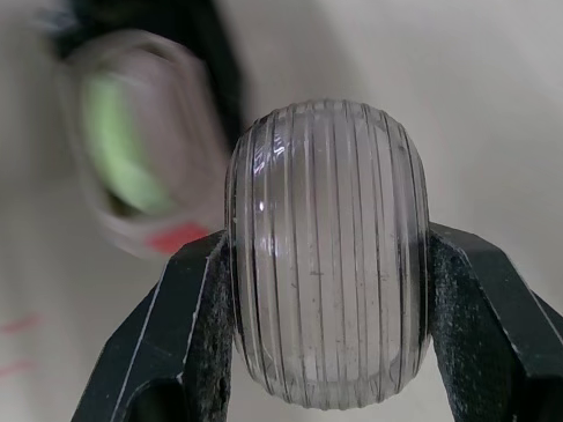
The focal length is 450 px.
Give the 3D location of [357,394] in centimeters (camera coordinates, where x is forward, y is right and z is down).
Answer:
(9.2, 1.6, 3.8)

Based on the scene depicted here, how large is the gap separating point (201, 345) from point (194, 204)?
7.8cm

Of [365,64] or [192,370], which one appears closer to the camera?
[192,370]

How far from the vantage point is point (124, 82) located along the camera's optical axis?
0.448ft

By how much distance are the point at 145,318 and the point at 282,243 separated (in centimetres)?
3.2

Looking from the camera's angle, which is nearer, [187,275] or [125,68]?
[187,275]

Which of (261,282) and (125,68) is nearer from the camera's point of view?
(261,282)

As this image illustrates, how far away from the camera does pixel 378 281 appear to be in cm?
8.7

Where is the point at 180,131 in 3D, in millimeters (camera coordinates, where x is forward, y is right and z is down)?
(141, -32, -25)

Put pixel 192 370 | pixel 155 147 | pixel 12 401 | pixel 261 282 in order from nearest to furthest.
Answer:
pixel 192 370
pixel 261 282
pixel 155 147
pixel 12 401

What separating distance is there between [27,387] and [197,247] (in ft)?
0.60

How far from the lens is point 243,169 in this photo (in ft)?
0.32

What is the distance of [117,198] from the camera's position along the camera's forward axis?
0.14 meters

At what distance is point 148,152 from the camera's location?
0.443ft

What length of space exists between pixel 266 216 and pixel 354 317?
1.03 inches

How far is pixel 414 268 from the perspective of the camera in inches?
3.48

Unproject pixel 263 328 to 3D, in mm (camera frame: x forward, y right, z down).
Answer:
(91, -4, 24)

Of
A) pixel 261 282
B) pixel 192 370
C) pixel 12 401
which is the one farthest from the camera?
pixel 12 401

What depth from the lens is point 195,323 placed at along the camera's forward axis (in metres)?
0.07

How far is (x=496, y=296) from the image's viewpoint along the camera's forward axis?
0.212ft

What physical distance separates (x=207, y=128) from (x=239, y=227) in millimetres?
65

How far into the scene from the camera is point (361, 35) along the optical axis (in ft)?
0.74
